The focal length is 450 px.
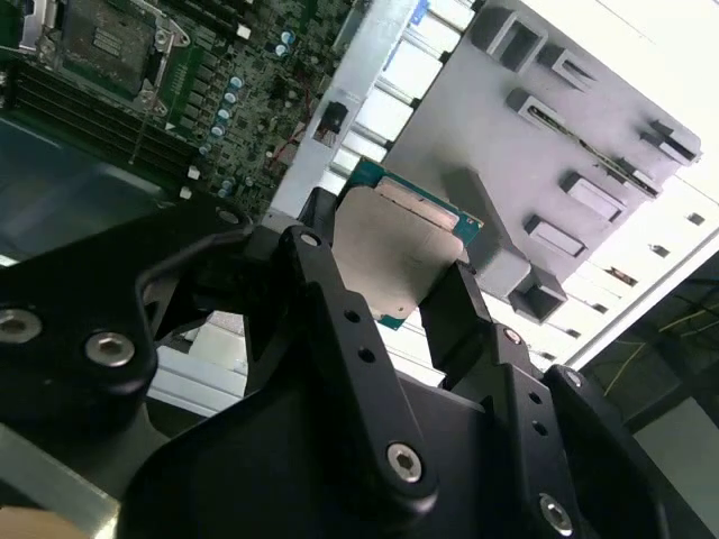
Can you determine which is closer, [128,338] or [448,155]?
[128,338]

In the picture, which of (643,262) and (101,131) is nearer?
(101,131)

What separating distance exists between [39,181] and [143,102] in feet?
0.303

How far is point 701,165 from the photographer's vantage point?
378mm

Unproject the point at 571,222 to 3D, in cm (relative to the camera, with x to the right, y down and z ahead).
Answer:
(19.2, -3.9, 39.9)

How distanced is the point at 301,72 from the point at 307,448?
0.308m

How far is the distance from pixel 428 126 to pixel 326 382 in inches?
12.51

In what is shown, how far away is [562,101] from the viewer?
1.129ft

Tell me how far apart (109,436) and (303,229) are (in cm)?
6.7

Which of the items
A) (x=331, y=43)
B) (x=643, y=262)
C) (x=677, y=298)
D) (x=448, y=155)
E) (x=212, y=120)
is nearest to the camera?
(x=331, y=43)

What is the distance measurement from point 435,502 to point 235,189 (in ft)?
1.139

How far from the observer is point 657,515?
8.2 centimetres

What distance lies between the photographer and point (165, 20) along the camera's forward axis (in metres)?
0.306

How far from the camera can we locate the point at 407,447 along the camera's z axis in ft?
0.218

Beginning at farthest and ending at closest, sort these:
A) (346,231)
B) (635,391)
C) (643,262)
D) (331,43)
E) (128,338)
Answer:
(635,391) > (643,262) > (331,43) > (346,231) > (128,338)

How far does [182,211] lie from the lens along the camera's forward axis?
100 mm

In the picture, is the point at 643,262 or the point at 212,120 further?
the point at 643,262

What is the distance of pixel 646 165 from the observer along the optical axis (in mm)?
370

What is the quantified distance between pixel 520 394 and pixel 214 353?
0.218 metres

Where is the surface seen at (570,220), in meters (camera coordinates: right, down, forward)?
(0.191, -0.041, 0.398)

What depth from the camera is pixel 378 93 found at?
349 mm

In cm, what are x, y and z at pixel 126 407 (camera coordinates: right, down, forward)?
(-3.1, 1.9, 6.0)

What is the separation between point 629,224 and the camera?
1.339ft
